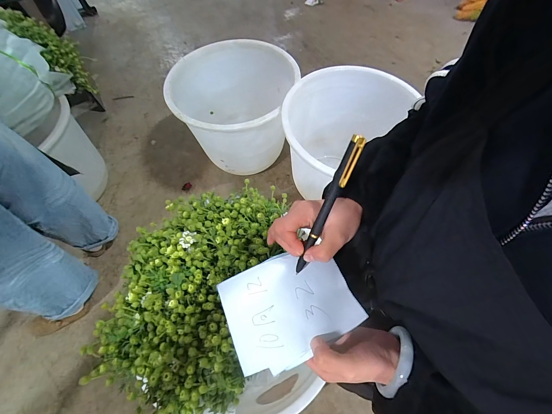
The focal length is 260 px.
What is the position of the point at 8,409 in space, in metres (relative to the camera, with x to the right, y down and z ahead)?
(-1.186, 0.898, 1.151)

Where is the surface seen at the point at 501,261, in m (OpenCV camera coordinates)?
(0.135, 0.033, 0.156)

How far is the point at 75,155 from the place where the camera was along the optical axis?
1.50 meters

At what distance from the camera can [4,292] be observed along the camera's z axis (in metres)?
0.95

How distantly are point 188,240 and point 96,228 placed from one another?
37.91 inches

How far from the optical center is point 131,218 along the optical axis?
5.031ft

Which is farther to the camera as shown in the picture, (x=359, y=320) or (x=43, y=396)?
(x=43, y=396)

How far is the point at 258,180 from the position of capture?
5.036ft

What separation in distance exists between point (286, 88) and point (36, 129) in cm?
132.9

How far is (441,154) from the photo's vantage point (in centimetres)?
22.4

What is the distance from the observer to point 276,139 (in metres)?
1.30

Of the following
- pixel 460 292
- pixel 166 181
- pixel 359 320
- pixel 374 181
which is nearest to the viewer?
pixel 460 292

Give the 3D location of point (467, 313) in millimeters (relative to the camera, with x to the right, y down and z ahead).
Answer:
(132, 73, 179)

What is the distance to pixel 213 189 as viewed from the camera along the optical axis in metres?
1.57

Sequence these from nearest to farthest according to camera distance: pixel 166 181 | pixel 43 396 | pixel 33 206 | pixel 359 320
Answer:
pixel 359 320, pixel 33 206, pixel 43 396, pixel 166 181

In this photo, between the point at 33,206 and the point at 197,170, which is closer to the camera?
the point at 33,206

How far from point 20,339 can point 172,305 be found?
145.3 cm

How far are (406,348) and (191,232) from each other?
462 millimetres

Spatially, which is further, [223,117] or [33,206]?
[223,117]

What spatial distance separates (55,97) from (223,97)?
2.730 ft

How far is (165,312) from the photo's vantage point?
0.52 m

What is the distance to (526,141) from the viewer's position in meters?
0.17

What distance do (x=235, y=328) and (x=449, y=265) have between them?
0.22 meters
